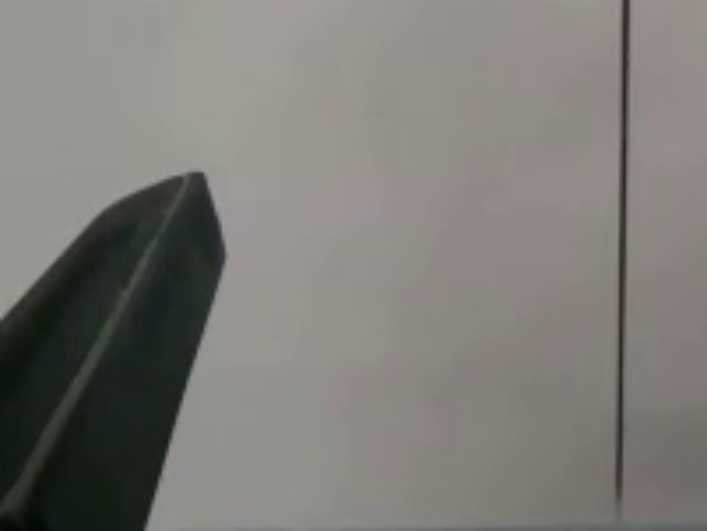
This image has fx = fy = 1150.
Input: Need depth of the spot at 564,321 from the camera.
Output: 58.1 cm.
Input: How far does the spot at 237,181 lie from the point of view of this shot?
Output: 53.3 cm.
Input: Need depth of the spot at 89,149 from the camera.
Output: 52.8 cm.
